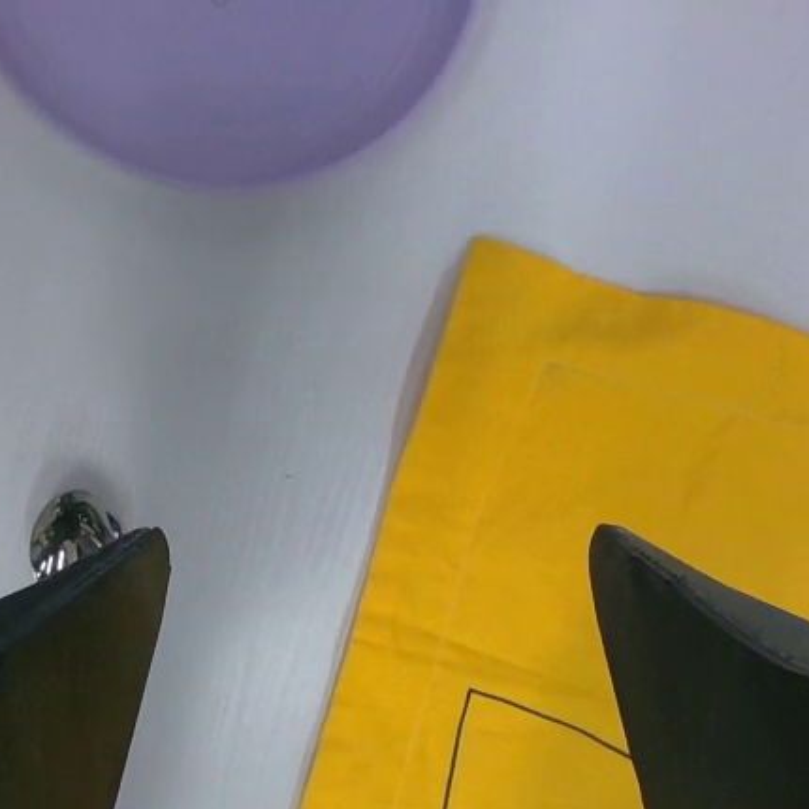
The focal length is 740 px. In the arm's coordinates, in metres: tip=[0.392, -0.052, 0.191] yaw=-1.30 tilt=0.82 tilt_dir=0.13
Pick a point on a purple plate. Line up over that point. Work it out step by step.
Purple plate: pixel (200, 93)
Where the gripper would land: (324, 473)
Error right in the image ≈ -0.048 m
Error up in the image ≈ 0.155 m
Image right, in the arm's axes = (cos(yaw), sin(yaw)) = (cos(-1.30), sin(-1.30)) = (0.267, -0.964)
Image up, in the arm's axes = (-sin(yaw), cos(yaw)) = (0.964, 0.267)
Move = error right × image right + error up × image up = -0.048 × (0.267, -0.964) + 0.155 × (0.964, 0.267) = (0.137, 0.088) m
Target = tip + move = (0.392, -0.052) + (0.137, 0.088) = (0.529, 0.036) m
Length of the move = √(0.137² + 0.088²) = 0.163 m
Already lined up (within 0.02 m)? 0.163 ≥ 0.02, so no
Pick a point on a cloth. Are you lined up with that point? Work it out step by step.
Cloth: pixel (789, 461)
Where the gripper would land: (324, 473)
Error right in the image ≈ 0.215 m
Error up in the image ≈ 0.001 m
Image right, in the arm's axes = (cos(yaw), sin(yaw)) = (cos(-1.30), sin(-1.30)) = (0.267, -0.964)
Image up, in the arm's axes = (-sin(yaw), cos(yaw)) = (0.964, 0.267)
Move = error right × image right + error up × image up = 0.215 × (0.267, -0.964) + 0.001 × (0.964, 0.267) = (0.058, -0.207) m
Target = tip + move = (0.392, -0.052) + (0.058, -0.207) = (0.450, -0.259) m
Length of the move = √(0.058² + (-0.207)²) = 0.215 m
Lined up (within 0.02 m)? 0.215 ≥ 0.02, so no
